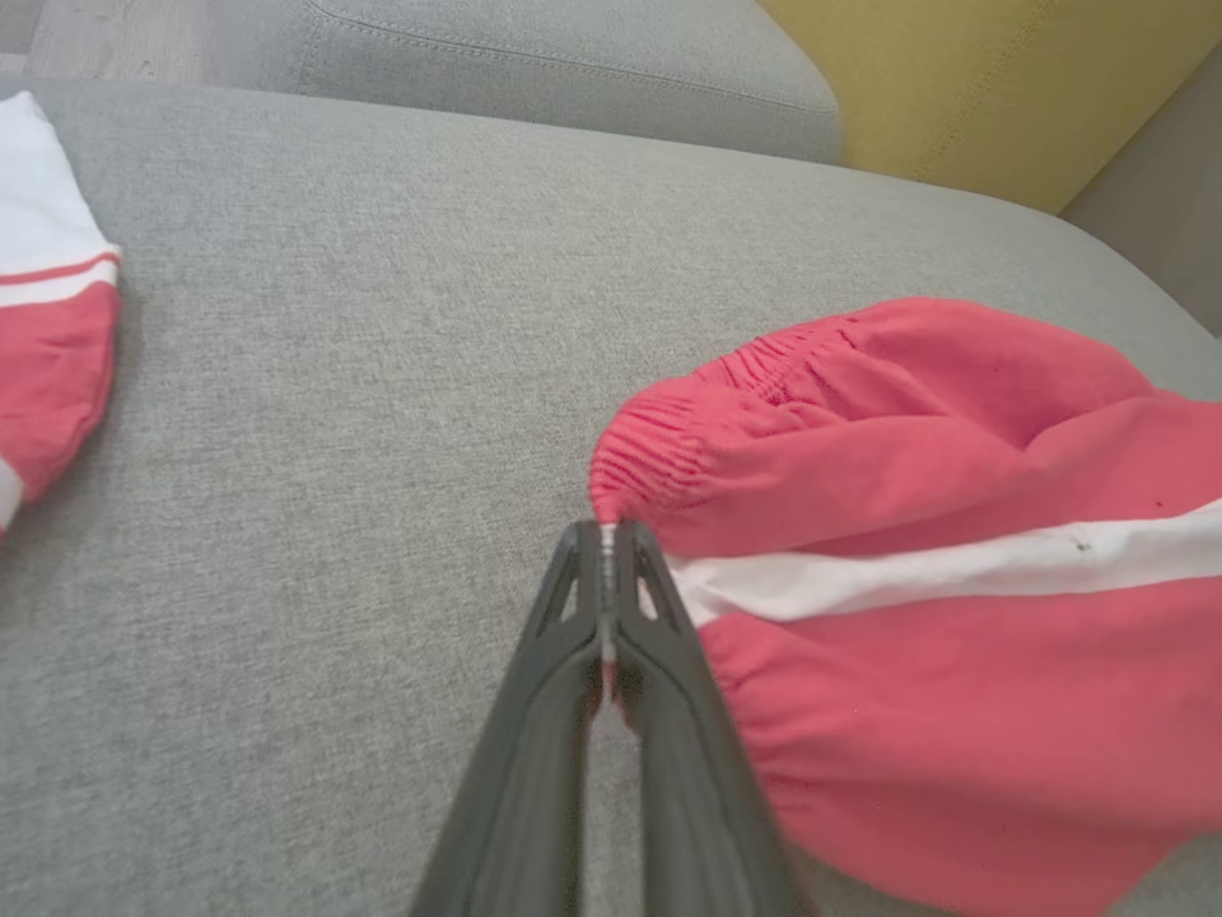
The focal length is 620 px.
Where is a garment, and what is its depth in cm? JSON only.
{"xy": [1003, 564], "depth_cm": 14.8}
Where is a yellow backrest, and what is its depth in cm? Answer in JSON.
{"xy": [997, 91], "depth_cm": 58.8}
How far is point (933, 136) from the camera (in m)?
0.633
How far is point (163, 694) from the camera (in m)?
0.116
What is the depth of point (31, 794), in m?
0.102
